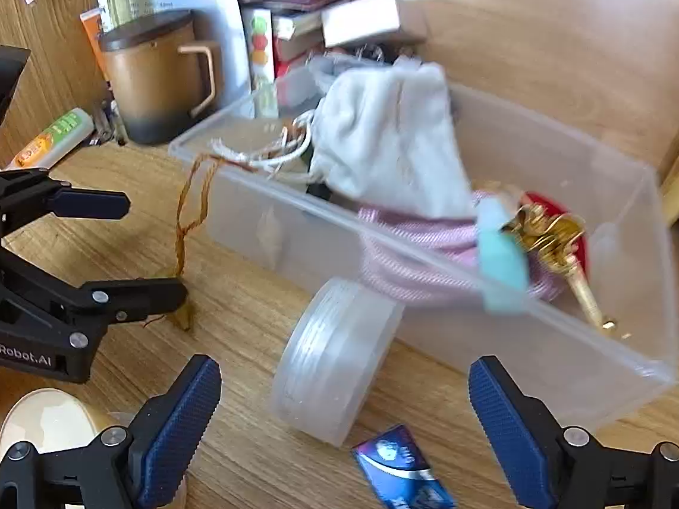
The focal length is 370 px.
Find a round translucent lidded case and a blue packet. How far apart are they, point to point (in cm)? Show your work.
Round translucent lidded case: pixel (337, 364), depth ≈ 12.6 cm
Blue packet: pixel (404, 477), depth ≈ 13.9 cm
Gap across the image ≈ 6.3 cm
Depth gap = 13.9 − 12.6 = 1.3 cm
Distance = √(gap across the image² + depth gap²) = √(6.3² + 1.3²) = 6.4 cm
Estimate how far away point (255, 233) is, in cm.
18.8
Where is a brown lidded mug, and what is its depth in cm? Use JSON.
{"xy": [158, 72], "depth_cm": 24.9}
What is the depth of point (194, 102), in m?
0.30
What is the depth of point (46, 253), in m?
0.22
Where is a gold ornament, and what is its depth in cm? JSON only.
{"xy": [551, 227], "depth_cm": 14.7}
